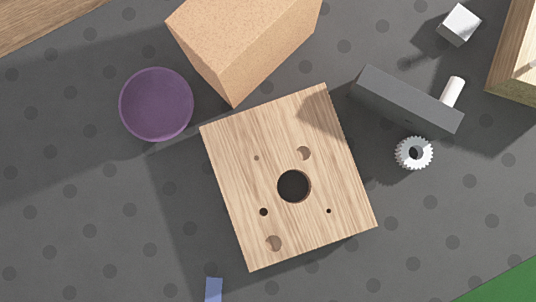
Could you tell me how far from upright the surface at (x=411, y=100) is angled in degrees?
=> 90 degrees
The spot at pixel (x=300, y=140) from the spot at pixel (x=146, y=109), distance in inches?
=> 7.4 inches
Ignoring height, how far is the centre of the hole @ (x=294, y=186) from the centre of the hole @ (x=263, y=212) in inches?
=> 1.7 inches
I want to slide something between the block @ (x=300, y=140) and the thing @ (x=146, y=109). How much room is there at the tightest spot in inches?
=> 0.6 inches
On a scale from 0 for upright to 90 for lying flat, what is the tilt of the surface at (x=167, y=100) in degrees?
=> 90 degrees
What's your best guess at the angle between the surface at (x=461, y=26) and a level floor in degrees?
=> 0 degrees
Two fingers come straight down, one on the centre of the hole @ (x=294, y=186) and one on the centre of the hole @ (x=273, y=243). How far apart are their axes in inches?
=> 2.6 inches
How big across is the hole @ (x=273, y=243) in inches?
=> 0.7 inches
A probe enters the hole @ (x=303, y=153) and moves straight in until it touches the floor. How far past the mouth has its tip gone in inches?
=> 0.2 inches
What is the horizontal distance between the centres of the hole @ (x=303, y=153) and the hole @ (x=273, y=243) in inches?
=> 4.1 inches
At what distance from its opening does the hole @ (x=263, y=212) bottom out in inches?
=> 0.7 inches
